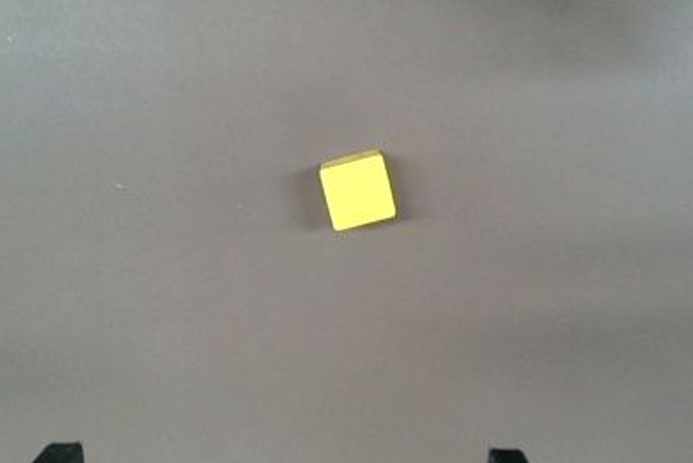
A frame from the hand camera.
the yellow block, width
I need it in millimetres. 48
